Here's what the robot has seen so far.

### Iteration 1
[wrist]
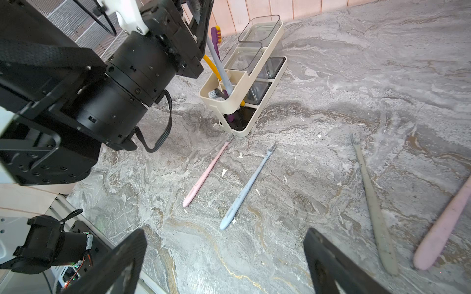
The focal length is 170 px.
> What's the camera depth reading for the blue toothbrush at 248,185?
318 mm
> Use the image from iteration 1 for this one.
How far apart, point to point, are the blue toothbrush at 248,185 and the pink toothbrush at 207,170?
106 mm
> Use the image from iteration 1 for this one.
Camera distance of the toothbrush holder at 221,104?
304 mm

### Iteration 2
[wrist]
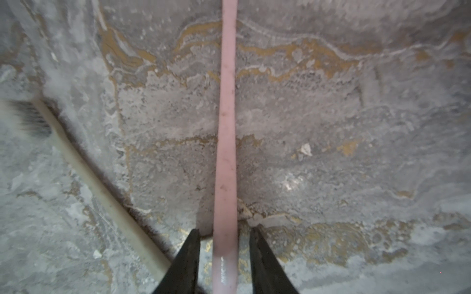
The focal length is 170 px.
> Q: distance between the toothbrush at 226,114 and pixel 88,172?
87 mm
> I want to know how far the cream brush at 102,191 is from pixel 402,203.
172 mm

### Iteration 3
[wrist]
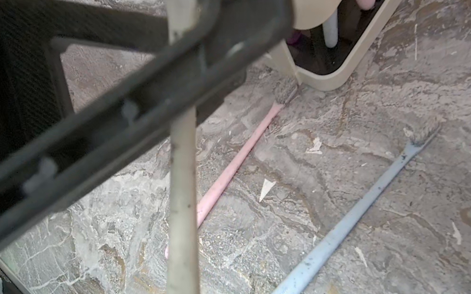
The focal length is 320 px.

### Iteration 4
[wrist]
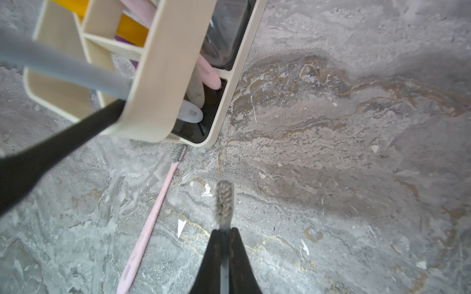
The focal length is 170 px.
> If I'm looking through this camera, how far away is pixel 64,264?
232 mm
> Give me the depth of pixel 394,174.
134 mm
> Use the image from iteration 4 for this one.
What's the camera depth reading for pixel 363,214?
138 mm
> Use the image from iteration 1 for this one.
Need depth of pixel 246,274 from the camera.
259 mm
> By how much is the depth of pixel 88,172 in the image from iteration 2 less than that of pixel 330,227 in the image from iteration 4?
48 mm
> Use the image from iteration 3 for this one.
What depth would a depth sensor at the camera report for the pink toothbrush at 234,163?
291 mm
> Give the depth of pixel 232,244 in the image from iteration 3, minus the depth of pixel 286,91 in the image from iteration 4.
112 mm
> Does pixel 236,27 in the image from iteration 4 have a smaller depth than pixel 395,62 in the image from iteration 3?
Yes
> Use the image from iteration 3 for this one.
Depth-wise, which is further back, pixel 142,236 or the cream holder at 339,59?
Pixel 142,236
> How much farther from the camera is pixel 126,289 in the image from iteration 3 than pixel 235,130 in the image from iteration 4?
128 mm
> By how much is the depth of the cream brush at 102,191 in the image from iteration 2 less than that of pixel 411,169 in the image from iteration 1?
141 mm
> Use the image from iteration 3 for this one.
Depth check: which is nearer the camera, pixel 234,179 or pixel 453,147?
Pixel 453,147
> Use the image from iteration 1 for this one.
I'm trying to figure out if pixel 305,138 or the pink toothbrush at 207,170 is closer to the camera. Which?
Pixel 305,138
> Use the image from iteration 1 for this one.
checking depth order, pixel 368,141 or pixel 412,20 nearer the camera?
Pixel 368,141
